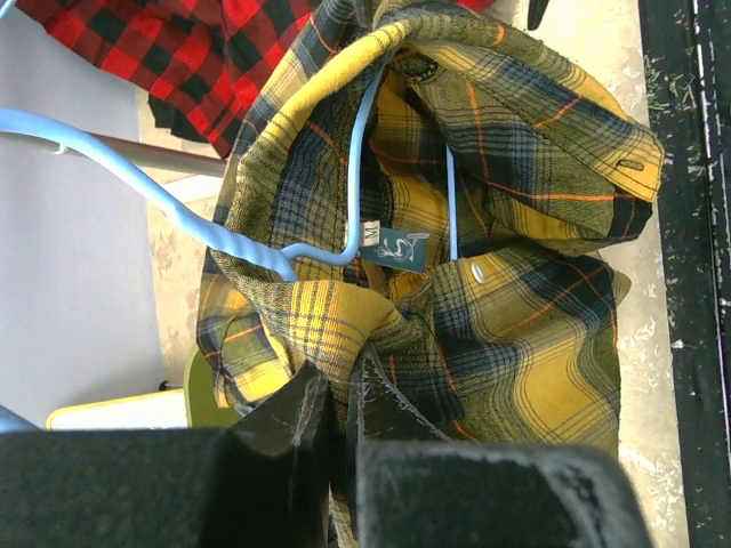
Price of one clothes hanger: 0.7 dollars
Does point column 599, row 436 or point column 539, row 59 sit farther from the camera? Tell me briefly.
The farther one is point column 599, row 436.
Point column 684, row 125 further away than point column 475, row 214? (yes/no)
Yes.
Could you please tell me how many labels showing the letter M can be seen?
There is one label showing the letter M.
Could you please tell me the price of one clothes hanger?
One clothes hanger costs 0.7 dollars.
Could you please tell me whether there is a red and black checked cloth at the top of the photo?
Yes, there is a red and black checked cloth at the top.
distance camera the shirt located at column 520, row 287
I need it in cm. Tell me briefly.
It's about 24.0 cm away.
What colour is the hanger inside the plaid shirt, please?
Light blue
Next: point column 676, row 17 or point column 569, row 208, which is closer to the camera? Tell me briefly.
Point column 569, row 208 is in front.
